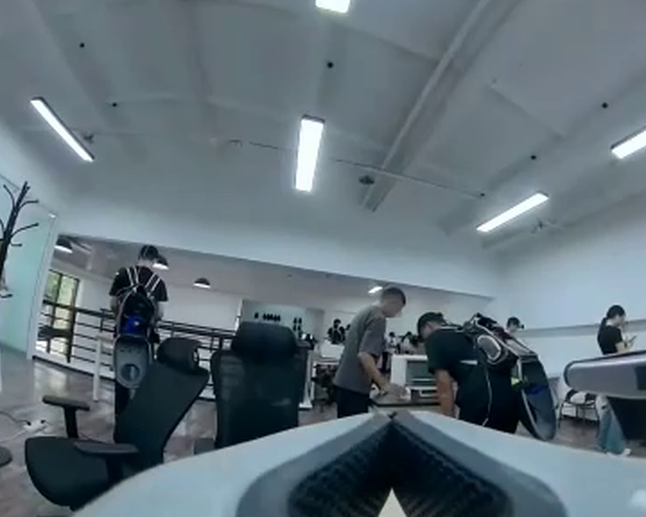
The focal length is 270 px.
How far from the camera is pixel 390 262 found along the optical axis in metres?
4.44

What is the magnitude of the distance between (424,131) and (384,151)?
2.301 ft

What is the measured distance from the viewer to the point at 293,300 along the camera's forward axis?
567.8cm

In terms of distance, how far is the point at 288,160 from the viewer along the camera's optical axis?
411.5cm

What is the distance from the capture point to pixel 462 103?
2.29 m

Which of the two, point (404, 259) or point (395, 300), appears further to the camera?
point (404, 259)

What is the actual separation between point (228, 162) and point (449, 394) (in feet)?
14.74

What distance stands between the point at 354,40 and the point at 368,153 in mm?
1611

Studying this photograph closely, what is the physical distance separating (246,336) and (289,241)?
3076 mm

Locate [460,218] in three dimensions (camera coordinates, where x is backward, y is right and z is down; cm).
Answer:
(-425.0, 232.8, -74.1)

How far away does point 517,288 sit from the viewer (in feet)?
13.35

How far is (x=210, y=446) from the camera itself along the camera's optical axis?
95.5cm

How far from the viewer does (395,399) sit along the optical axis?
1581 mm

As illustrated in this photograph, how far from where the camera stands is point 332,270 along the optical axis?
14.150 feet

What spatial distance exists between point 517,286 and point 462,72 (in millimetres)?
3821

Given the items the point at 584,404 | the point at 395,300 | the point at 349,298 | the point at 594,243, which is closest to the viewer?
the point at 395,300

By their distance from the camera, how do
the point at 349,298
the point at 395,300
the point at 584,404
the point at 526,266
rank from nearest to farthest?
the point at 395,300 → the point at 584,404 → the point at 526,266 → the point at 349,298

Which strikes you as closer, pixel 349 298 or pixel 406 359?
pixel 406 359

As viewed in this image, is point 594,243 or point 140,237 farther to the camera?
point 140,237

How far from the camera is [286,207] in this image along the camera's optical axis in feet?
14.77

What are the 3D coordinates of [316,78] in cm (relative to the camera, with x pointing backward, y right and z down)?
(-268.0, -14.2, -191.4)

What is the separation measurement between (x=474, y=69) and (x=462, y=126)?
80.6 centimetres

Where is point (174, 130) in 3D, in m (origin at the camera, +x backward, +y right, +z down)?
(-3.799, -2.235, -1.874)
